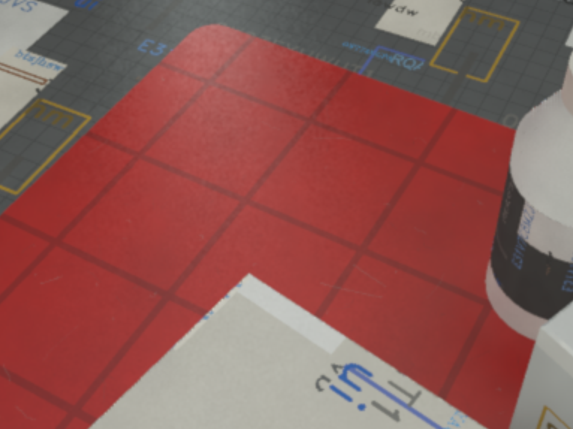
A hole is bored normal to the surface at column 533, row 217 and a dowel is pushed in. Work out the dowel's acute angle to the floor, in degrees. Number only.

0

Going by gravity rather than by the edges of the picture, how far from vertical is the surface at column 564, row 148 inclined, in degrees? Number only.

30

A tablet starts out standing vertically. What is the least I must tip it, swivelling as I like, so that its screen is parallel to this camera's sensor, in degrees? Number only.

50

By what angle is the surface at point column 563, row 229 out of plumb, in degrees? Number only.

1

